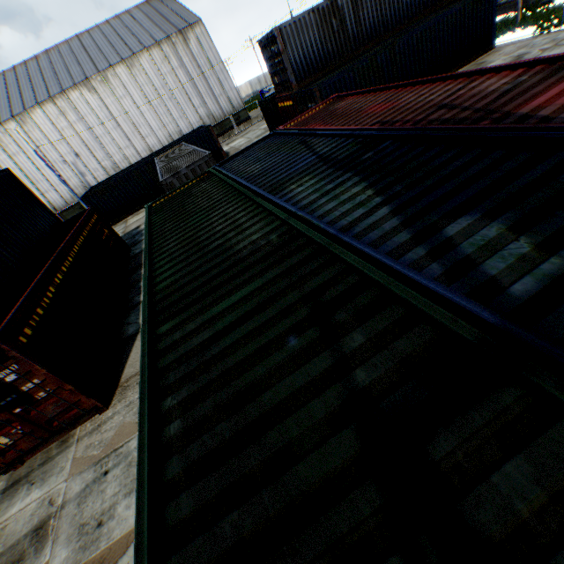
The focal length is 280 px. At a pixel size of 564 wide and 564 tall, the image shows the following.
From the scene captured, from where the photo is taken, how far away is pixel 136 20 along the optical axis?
35531 millimetres

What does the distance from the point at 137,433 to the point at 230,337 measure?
520 cm

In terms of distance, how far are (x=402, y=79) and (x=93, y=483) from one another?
2123 cm

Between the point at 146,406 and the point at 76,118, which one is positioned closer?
the point at 146,406

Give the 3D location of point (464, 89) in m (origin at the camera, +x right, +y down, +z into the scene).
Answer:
(3.59, -3.78, 5.54)

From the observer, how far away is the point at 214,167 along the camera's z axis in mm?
9500

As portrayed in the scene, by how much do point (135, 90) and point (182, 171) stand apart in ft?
95.6

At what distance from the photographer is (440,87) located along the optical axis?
6.25 meters

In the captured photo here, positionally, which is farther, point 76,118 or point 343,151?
point 76,118

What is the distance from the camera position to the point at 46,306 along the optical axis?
754 centimetres

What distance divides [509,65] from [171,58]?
38740mm

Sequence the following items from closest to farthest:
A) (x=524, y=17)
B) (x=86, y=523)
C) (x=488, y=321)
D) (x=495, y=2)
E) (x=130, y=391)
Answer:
(x=488, y=321)
(x=86, y=523)
(x=130, y=391)
(x=495, y=2)
(x=524, y=17)

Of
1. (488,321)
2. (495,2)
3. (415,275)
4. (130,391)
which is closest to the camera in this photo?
(488,321)

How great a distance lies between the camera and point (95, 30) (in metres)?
36.5

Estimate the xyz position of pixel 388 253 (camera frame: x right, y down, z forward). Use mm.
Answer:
(1097, -296, 2912)

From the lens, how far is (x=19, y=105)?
101 feet

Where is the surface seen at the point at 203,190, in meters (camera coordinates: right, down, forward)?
(-2.28, -2.64, 8.15)

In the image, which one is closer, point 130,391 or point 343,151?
point 343,151

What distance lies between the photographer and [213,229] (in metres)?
5.53

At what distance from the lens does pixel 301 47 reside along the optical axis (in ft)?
50.5

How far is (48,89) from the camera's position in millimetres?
31328

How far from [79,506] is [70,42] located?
5187cm

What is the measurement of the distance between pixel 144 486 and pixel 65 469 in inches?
260
